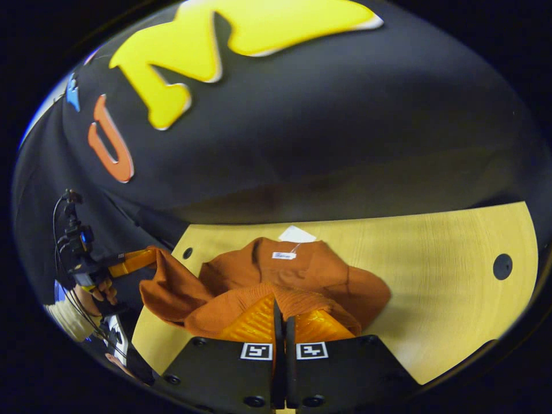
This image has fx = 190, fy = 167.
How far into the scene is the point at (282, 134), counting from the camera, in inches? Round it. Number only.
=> 8
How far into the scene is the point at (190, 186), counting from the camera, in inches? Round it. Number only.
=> 14
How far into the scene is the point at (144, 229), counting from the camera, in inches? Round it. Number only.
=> 30
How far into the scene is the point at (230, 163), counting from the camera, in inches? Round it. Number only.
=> 11
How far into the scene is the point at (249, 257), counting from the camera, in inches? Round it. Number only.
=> 17
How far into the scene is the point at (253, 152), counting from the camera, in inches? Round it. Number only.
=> 10
